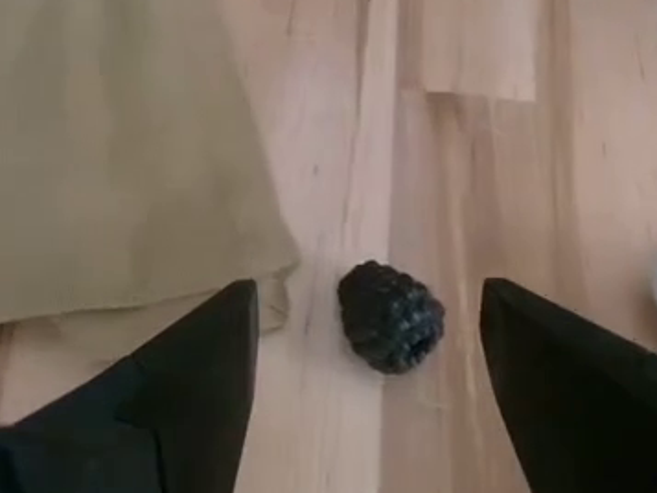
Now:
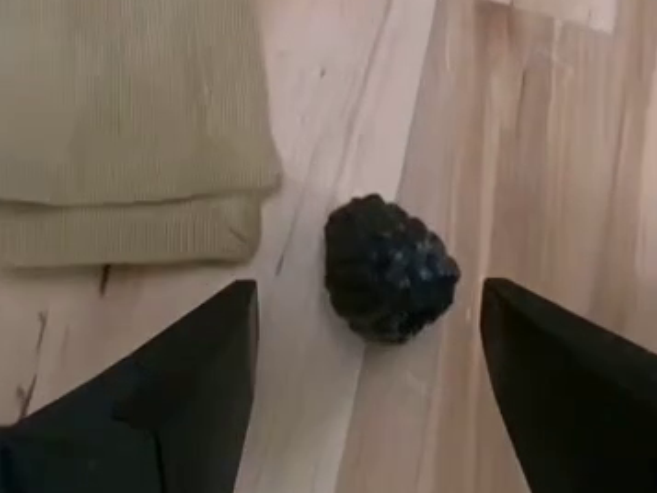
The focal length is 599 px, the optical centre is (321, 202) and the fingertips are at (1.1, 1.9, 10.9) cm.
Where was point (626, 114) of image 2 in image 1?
[556, 165]
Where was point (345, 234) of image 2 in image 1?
[354, 294]
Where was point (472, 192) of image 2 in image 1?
[446, 245]
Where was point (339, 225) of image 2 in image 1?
[348, 287]
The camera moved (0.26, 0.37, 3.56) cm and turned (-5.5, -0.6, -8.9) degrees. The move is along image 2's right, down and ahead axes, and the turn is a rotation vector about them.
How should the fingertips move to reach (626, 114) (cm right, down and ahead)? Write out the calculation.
In image 1: (556, 165)
Lens distortion: small
Corrected for the turn = (556, 165) rotated by (5.5, 0.6, 8.9) degrees = (573, 145)
Disparity in x = 573 - 626 = -53 px
Pixels from centre = 573 - 321 = 252 px
Depth = (focal length * move right - pixels from centre * move ahead) / disparity = (599 * 0.26 - 252 * 3.56) / (-53) = (155.74 - 897.12) / (-53) = -741.38 / (-53) = 14.0 cm
Right of the camera = (x - centre x) * depth / focal length = (626 - 321) * 14.0 / 599 = 7.1 cm
Down from the camera = (y - centre y) * depth / focal length = (114 - 202) * 14.0 / 599 = -2.1 cm
Offset = (right, down, depth) - fingertips = (7.1, -2.1, 14.0) - (1.1, 1.9, 10.9) = (6.0, -4.0, 3.1) cm
Between the fingers? no
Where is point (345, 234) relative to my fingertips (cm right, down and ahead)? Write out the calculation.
In image 1: (354, 294)
Lens distortion: small
Corrected for the turn = (354, 294) rotated by (5.5, 0.6, 8.9) degrees = (350, 241)
Disparity in y = 241 - 234 = 7 px, too small to triangulate
Depth by eye ~ 10.8 cm
Right of the camera = (x - centre x) * depth / focal length = (345 - 321) * 10.8 / 599 = 0.4 cm
Down from the camera = (y - centre y) * depth / focal length = (234 - 202) * 10.8 / 599 = 0.6 cm
Offset = (right, down, depth) - fingertips = (0.4, 0.6, 10.8) - (1.1, 1.9, 10.9) = (-0.7, -1.3, -0.1) cm
Between the fingers? maybe
